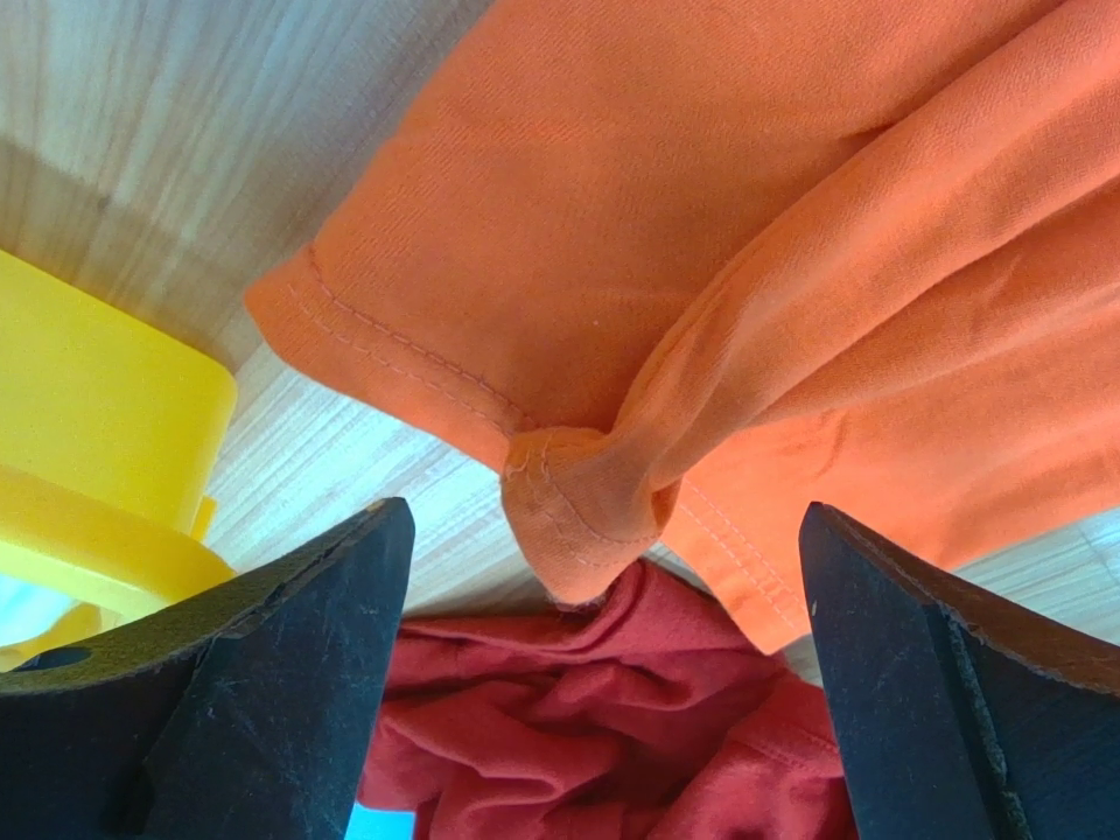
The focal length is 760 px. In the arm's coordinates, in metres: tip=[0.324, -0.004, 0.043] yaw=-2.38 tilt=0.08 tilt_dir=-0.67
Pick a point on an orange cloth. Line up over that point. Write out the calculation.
Orange cloth: at (887, 258)
Going straight down, the gripper lands at: (606, 517)
Offset right in the image ≈ 0.048 m
Offset up in the image ≈ 0.048 m
Image right, in the arm's axes = (cos(yaw), sin(yaw)) = (cos(-2.38), sin(-2.38)) = (-0.724, -0.690)
Image up, in the arm's axes = (-sin(yaw), cos(yaw)) = (0.690, -0.724)
Move = offset right × image right + offset up × image up = 0.048 × (-0.724, -0.690) + 0.048 × (0.690, -0.724) = (-0.002, -0.068) m
Goal = tip + move = (0.324, -0.004) + (-0.002, -0.068) = (0.322, -0.072) m
Distance to move = √((-0.002)² + (-0.068)²) = 0.068 m
Already lined up (within 0.02 m)? 0.068 ≥ 0.02, so no
